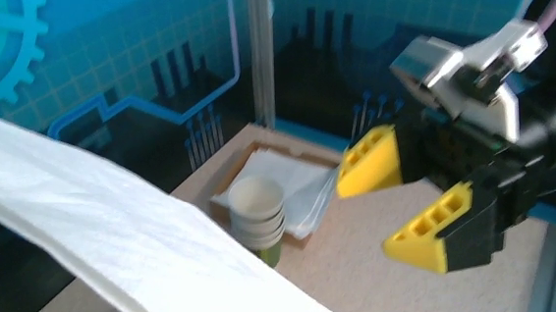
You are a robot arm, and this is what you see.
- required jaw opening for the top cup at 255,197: 0.086 metres
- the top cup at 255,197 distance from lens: 0.607 metres
